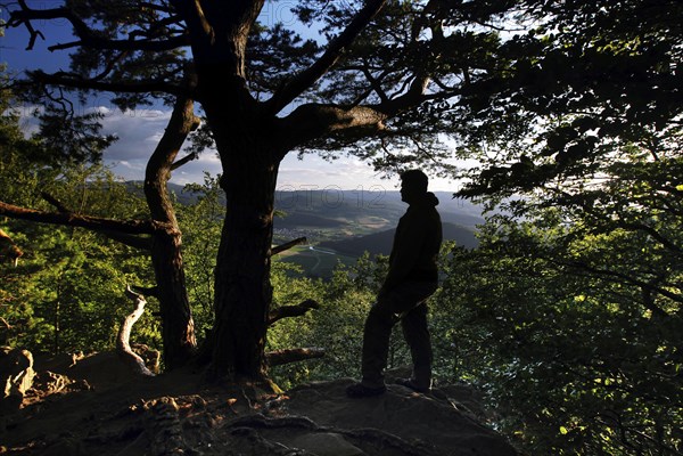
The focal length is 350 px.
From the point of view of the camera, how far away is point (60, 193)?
761 inches

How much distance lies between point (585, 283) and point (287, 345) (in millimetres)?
24330

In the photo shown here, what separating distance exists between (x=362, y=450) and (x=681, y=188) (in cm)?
408

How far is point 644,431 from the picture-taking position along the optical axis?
3.70 metres

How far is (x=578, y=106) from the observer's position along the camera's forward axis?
1.95 meters

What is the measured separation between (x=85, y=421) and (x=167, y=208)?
13.0ft

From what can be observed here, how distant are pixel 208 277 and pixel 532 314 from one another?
17.8m

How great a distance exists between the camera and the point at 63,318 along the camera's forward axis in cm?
1712

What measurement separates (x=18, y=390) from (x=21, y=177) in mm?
16247

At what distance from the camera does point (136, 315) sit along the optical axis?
690 centimetres

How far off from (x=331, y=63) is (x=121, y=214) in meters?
21.6

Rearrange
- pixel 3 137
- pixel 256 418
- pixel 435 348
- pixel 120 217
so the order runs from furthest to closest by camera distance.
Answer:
pixel 120 217, pixel 435 348, pixel 3 137, pixel 256 418

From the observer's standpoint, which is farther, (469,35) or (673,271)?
(673,271)

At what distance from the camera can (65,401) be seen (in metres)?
4.61

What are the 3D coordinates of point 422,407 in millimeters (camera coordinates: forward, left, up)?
(3699, -851, -1874)

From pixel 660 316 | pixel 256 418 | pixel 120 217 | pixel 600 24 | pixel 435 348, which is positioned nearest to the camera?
pixel 600 24

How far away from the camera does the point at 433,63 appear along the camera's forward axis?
3.62 metres

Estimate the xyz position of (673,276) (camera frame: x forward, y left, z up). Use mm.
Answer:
(5441, -5101, -744)

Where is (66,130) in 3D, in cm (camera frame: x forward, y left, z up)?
(651, 506, 179)

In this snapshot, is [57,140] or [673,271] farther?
[57,140]

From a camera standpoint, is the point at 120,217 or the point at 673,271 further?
the point at 120,217

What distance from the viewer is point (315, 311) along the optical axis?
2608 centimetres

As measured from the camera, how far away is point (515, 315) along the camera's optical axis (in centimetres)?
349
